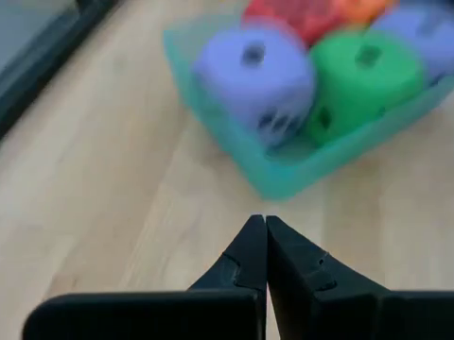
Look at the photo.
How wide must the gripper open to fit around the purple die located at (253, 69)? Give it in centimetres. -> 9.5
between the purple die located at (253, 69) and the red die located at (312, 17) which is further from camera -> red die
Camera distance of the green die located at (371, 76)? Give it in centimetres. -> 22.7
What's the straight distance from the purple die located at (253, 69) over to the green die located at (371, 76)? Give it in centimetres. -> 8.8
